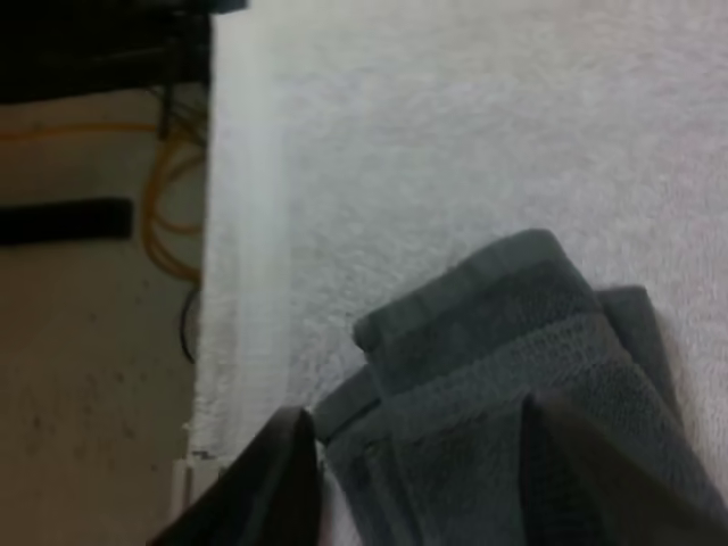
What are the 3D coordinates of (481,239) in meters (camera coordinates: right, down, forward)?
(0.053, -0.024, 0.363)

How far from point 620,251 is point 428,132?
0.12 m

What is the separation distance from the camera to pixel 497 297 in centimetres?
30.8

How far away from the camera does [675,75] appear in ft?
1.19

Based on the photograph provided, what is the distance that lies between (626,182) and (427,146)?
10.6cm

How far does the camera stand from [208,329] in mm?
384

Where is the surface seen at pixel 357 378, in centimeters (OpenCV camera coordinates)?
(-1.1, 4.6, 33.9)

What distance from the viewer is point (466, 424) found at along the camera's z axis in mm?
304

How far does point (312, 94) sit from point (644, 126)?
0.608 ft

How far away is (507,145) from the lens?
1.225ft

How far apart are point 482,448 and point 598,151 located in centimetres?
16.7

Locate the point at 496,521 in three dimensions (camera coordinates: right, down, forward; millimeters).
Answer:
(50, 101, 299)

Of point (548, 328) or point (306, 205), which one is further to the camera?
point (306, 205)

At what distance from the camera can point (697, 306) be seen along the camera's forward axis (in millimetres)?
331

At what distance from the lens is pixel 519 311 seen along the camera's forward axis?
0.30m

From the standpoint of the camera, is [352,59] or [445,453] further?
[352,59]

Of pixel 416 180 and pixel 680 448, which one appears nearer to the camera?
pixel 680 448

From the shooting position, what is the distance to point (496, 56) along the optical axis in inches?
15.25

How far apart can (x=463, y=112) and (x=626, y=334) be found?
15.3cm

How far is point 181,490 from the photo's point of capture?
36.3 cm

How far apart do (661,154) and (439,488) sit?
20.0 centimetres
